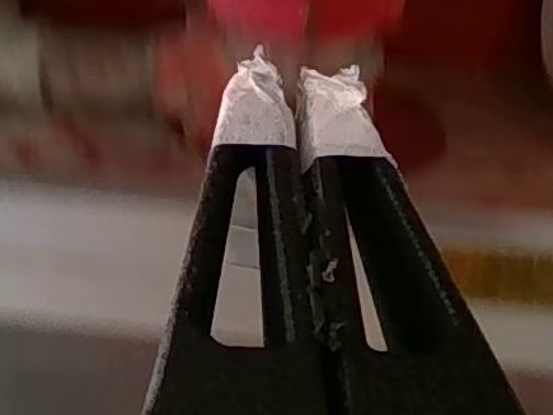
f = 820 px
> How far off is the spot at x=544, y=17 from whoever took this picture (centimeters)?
41.9
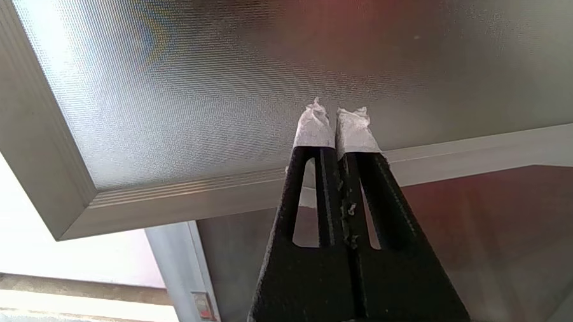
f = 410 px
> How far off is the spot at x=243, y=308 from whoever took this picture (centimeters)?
64.9
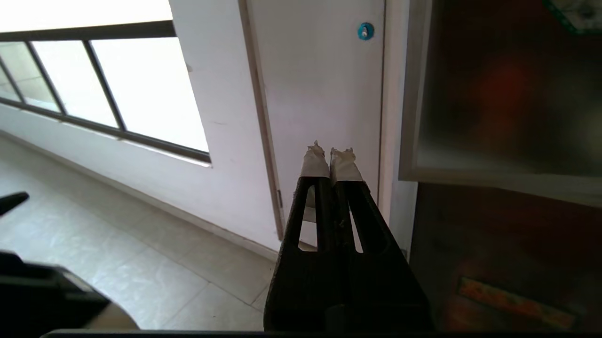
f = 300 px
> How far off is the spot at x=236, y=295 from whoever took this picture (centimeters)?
159.7
